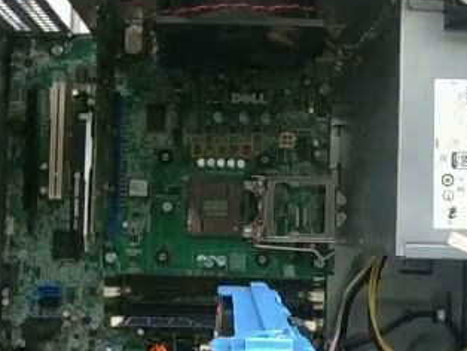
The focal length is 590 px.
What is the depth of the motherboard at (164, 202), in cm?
43.6
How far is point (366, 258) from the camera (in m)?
0.451
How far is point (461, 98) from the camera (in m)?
0.307
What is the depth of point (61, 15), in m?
0.402
